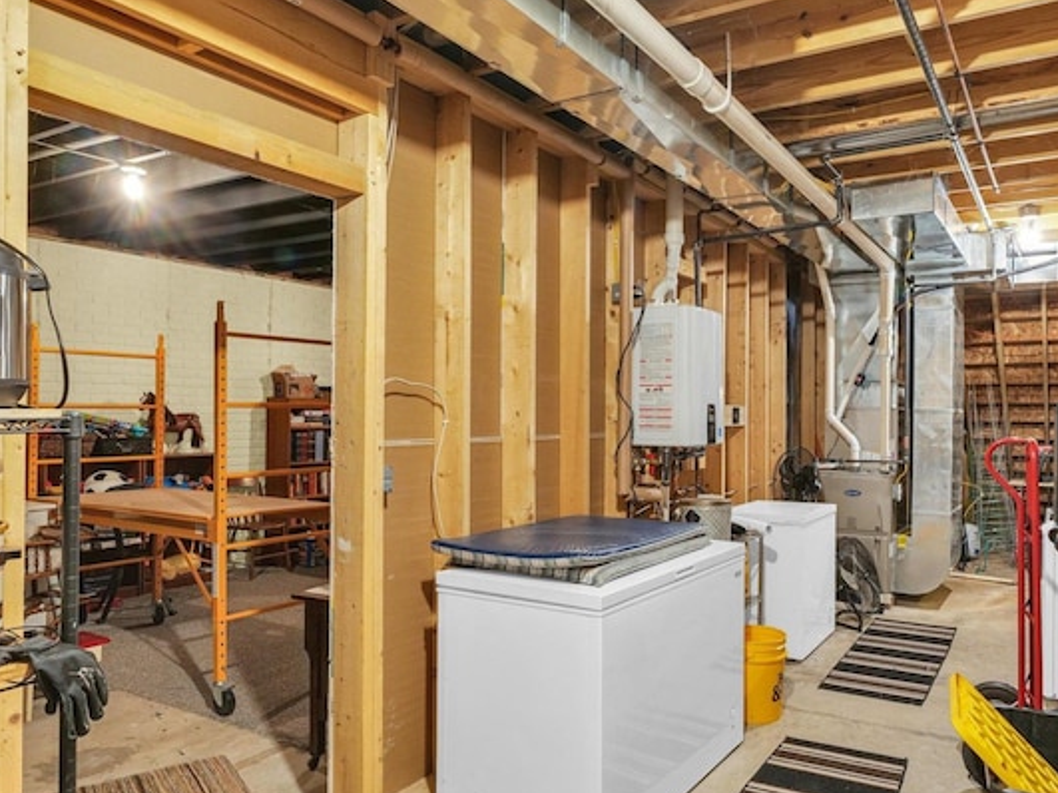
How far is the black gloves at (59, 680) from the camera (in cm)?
146.2
